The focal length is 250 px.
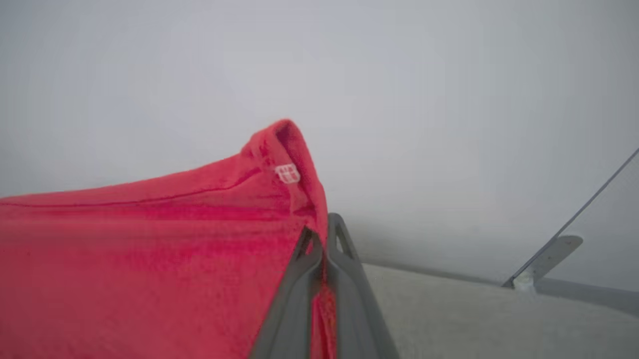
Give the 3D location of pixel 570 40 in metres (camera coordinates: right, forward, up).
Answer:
(0.225, 0.205, 0.124)

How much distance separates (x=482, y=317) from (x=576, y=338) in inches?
3.60

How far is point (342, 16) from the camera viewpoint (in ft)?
0.760

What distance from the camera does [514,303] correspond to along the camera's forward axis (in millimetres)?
260

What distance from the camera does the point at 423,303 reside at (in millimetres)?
268

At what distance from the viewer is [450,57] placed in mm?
237

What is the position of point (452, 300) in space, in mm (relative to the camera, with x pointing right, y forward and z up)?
(149, 269, -136)

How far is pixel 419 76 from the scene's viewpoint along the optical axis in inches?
10.02

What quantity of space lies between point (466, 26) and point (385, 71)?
8.0 centimetres

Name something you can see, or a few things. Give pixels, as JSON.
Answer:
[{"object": "small white tag", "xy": [288, 173]}]

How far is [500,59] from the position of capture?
22.8 cm

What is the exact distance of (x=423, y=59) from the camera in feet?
0.795

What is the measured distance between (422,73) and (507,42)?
2.98 inches

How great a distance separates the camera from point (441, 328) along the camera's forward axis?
9.74 inches

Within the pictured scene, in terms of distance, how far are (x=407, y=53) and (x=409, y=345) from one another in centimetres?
29.0
